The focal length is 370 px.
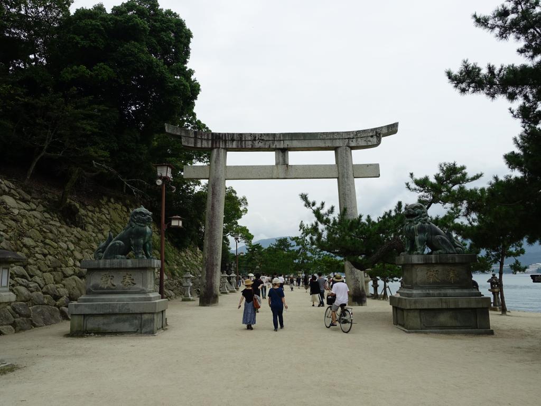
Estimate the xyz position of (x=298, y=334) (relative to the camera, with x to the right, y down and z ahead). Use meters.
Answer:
(0.64, 3.06, 8.58)

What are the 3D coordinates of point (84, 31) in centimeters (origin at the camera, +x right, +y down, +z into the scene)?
(-794, -731, 1582)

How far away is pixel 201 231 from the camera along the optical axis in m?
27.9

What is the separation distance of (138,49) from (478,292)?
1593 cm

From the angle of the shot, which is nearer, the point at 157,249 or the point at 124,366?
the point at 124,366

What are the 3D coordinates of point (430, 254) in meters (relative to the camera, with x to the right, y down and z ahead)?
(3.91, 1.25, 9.05)

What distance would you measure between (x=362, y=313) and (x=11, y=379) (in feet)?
33.6

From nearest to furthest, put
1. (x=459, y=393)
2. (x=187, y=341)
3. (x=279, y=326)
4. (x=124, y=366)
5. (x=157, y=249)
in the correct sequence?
(x=459, y=393), (x=124, y=366), (x=187, y=341), (x=279, y=326), (x=157, y=249)

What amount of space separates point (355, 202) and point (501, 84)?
9.37 meters

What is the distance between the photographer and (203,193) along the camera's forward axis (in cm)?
2381

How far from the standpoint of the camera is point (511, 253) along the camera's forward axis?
1462 centimetres

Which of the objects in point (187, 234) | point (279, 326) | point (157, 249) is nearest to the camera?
point (279, 326)

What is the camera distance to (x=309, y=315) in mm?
12578

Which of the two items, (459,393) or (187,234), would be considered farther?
(187,234)

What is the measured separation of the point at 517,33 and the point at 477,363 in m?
5.88

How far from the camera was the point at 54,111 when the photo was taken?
1316 cm

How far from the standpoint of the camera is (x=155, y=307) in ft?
27.9

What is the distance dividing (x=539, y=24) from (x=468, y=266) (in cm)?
524

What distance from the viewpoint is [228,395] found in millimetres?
4242

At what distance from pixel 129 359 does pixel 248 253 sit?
51.0 metres

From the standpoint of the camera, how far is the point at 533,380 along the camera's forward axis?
4.84 metres

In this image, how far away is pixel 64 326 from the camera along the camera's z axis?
33.1 ft

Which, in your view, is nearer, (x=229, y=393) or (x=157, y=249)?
(x=229, y=393)
